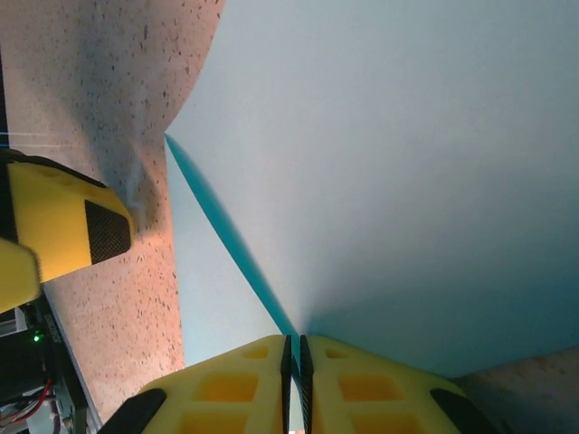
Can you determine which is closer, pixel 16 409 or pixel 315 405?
pixel 315 405

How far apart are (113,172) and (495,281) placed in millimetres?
190

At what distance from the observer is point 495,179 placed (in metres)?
0.059

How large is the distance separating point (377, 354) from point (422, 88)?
0.187 feet

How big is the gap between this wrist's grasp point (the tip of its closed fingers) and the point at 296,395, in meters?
0.013

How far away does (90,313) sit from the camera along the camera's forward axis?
0.883 ft

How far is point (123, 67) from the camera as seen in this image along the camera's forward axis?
166 millimetres

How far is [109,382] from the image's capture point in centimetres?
25.6

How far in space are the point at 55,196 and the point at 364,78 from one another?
0.454 feet

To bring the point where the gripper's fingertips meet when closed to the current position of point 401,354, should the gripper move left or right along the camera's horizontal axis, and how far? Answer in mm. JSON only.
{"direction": "right", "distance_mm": 22}

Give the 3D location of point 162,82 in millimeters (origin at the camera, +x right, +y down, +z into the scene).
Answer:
(-51, -55, 141)

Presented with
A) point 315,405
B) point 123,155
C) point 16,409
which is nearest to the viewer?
point 315,405

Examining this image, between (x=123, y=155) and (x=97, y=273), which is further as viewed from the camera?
(x=97, y=273)

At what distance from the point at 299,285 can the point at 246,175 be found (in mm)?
37

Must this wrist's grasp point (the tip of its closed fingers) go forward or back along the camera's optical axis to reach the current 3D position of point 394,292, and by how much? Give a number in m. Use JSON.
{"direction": "back", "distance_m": 0.017}

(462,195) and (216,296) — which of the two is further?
(216,296)

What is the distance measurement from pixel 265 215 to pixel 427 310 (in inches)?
2.04

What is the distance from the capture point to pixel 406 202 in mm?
71

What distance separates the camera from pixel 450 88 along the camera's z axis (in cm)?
6.3

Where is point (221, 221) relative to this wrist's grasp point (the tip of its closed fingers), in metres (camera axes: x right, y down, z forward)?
(-0.025, -0.034, 0.028)

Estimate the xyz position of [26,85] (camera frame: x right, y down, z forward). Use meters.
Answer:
(-0.251, -0.128, 0.333)

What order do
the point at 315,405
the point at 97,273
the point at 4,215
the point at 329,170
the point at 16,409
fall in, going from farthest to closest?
the point at 16,409
the point at 97,273
the point at 4,215
the point at 329,170
the point at 315,405

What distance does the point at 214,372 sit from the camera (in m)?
0.070

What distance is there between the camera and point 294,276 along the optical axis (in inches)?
3.84

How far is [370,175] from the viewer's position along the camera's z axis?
77 millimetres

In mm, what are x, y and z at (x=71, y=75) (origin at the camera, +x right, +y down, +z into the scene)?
(-142, -94, 227)

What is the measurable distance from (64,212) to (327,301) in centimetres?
12.4
